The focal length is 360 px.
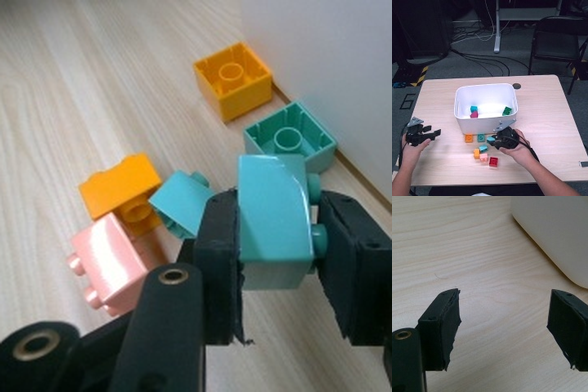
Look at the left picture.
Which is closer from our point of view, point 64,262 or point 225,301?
point 225,301

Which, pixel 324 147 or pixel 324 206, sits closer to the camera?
pixel 324 206

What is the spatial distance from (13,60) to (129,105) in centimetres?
10.0

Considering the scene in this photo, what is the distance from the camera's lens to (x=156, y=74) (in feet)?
0.749

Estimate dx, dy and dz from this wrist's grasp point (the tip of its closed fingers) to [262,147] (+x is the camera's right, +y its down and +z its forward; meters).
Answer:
(0.008, -0.030, 0.065)

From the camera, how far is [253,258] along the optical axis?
88 mm

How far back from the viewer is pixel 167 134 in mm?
203

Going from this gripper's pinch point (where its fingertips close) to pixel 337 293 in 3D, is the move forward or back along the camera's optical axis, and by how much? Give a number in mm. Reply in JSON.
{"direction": "back", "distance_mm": 29}

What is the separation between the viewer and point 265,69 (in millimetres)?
182

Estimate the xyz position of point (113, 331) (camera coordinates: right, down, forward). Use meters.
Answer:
(-0.015, 0.025, 0.069)

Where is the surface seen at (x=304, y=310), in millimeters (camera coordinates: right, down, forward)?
(45, 48, 143)

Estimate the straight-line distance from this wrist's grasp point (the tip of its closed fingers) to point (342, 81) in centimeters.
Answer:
6.2

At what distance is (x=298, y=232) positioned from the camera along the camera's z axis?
9.0 cm

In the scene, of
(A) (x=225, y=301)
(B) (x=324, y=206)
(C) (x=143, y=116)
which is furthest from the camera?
(C) (x=143, y=116)

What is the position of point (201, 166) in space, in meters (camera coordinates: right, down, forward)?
(0.004, -0.016, 0.188)

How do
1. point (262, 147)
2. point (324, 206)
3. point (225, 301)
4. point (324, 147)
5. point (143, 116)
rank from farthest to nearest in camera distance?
point (143, 116), point (262, 147), point (324, 147), point (324, 206), point (225, 301)

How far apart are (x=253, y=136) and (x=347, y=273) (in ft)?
0.350

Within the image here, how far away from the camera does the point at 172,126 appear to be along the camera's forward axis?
20.5 centimetres

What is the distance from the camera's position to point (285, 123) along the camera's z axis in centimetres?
17.0

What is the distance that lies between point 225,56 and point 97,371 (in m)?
0.171

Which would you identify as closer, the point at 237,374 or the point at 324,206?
the point at 324,206

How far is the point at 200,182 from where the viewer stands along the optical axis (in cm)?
14.9

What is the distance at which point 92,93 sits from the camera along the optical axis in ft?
0.755

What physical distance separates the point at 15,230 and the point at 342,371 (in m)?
0.165

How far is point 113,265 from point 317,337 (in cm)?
8.5

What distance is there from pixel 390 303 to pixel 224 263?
3.6cm

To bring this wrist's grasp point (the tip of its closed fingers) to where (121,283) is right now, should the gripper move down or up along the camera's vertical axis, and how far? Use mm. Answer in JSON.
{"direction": "down", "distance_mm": 25}
